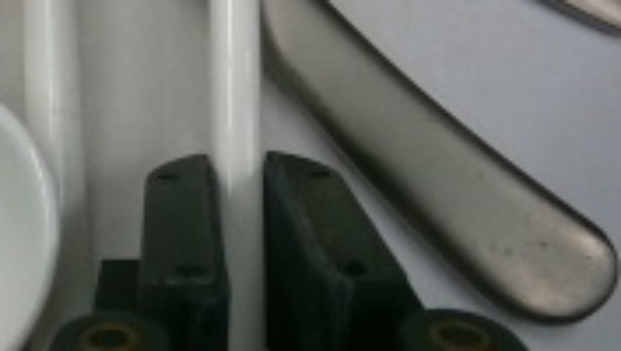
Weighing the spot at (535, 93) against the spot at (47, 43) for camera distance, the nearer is the spot at (47, 43).
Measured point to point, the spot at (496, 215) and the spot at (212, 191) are 49 mm apart.
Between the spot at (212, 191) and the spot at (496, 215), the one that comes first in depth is the spot at (212, 191).
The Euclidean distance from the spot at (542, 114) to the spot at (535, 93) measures 4 mm.
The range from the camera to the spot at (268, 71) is 116 mm.
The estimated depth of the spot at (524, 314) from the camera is 118 mm.
